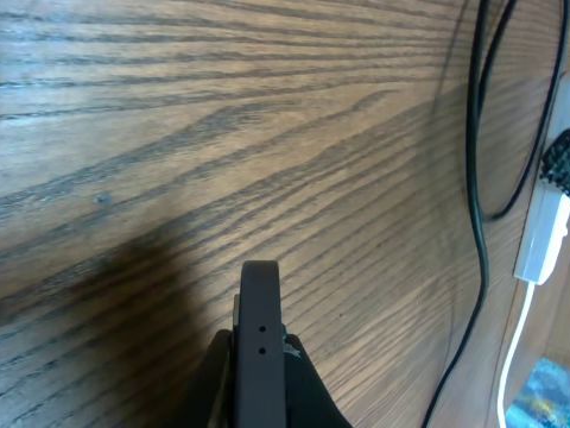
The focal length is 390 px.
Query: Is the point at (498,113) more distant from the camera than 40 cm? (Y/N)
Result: N
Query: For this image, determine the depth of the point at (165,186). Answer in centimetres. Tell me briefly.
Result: 10.2 cm, roughly.
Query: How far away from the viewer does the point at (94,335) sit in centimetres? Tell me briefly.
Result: 9.8 cm, roughly.
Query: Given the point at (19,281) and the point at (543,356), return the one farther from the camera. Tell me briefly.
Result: I'd go with the point at (543,356).
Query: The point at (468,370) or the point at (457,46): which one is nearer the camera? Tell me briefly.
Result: The point at (457,46) is the nearer one.
